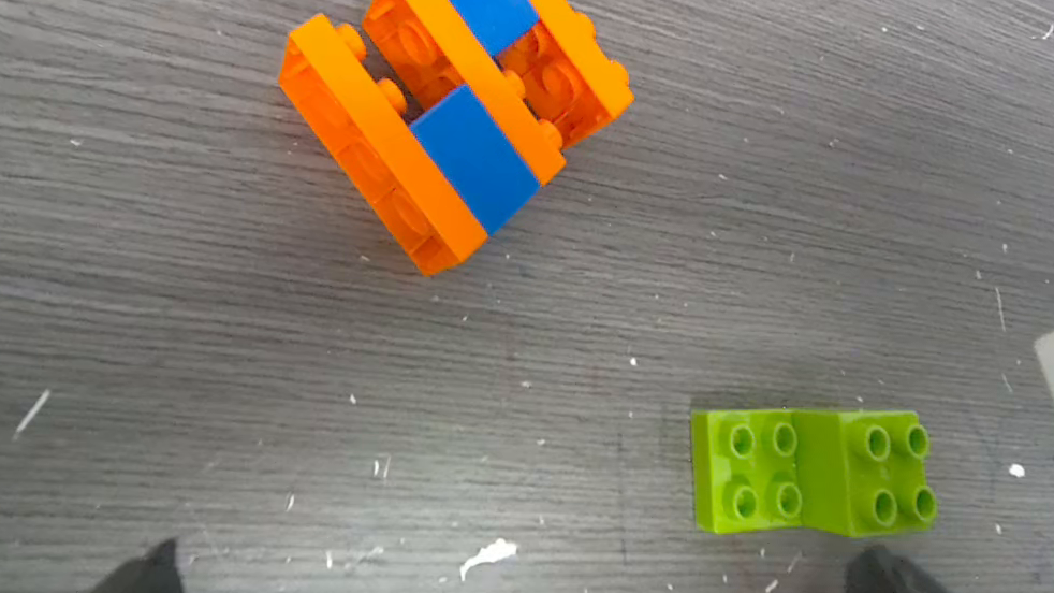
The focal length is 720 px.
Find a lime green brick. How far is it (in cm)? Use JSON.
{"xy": [793, 467], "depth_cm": 21.9}
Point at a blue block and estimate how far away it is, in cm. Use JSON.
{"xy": [456, 131], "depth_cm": 17.5}
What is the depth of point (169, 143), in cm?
17.9
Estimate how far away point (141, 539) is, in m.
0.160
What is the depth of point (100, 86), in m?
0.175
